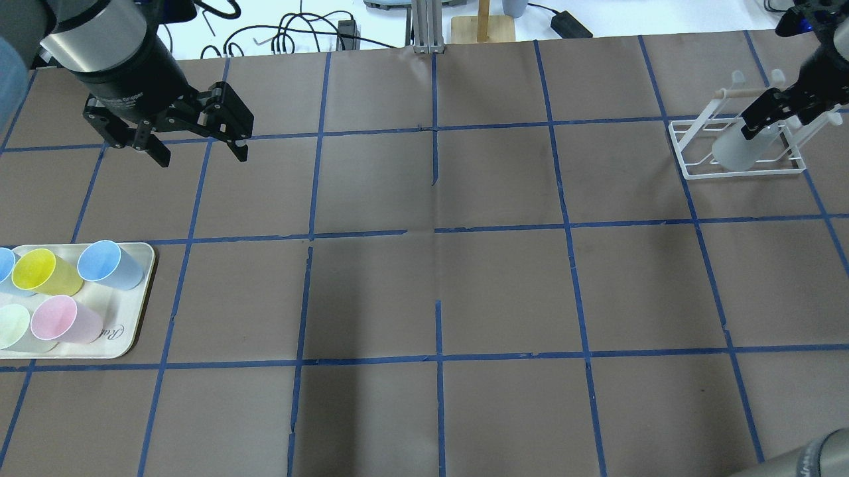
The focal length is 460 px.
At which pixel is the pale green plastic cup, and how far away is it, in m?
(15, 328), 0.802 m
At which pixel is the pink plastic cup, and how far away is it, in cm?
(60, 318), 80.9 cm
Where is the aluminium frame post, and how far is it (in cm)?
(427, 14), 97.2 cm
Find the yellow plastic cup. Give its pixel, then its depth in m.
(38, 269), 0.841 m
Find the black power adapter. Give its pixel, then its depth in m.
(564, 24), 1.164 m
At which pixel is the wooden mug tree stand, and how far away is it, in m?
(483, 27), 1.141 m
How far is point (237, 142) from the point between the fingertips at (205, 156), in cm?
6.0
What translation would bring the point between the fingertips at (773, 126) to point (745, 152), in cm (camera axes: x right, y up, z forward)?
0.7, -2.7, 7.2
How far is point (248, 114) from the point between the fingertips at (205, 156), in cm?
9.3
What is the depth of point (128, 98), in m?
0.40
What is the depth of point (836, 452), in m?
0.29
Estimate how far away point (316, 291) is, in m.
0.85
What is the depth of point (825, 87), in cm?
57.6
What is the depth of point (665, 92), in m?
0.99
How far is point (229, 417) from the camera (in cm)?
76.5
